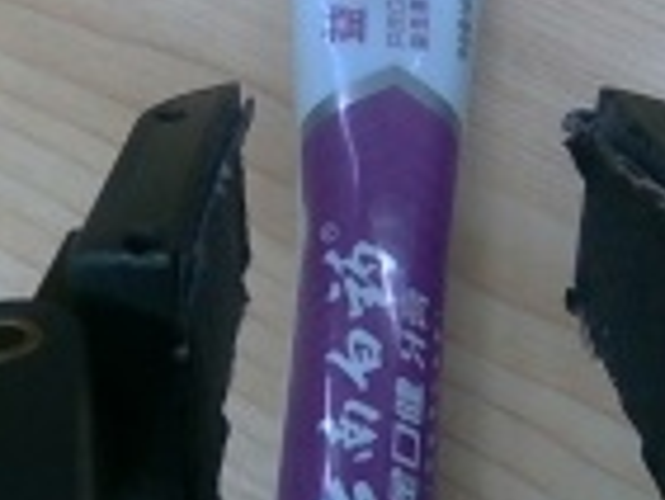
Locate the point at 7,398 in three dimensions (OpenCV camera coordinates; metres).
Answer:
(-0.020, 0.009, 0.065)

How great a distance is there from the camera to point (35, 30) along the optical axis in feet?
0.69

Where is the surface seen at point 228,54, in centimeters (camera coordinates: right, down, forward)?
(-2.2, -4.1, 21.1)

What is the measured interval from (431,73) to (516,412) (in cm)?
6.8

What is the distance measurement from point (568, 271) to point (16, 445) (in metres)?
0.16

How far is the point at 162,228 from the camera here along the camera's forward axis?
0.258 feet

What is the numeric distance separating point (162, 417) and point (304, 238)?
0.361 ft

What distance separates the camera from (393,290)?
180 millimetres

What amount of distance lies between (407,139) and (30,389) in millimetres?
128

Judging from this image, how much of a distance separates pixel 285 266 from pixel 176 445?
0.422ft

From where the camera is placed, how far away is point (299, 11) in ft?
0.64

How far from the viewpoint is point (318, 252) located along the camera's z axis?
7.21 inches

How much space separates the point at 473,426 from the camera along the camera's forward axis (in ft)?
0.67

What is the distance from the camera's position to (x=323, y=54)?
0.19 m

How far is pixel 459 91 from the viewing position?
0.19m

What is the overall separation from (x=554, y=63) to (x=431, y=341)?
6.8 centimetres

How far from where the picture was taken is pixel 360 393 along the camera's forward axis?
0.18 metres

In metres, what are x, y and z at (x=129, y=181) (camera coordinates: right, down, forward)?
(-0.017, -0.006, 0.086)
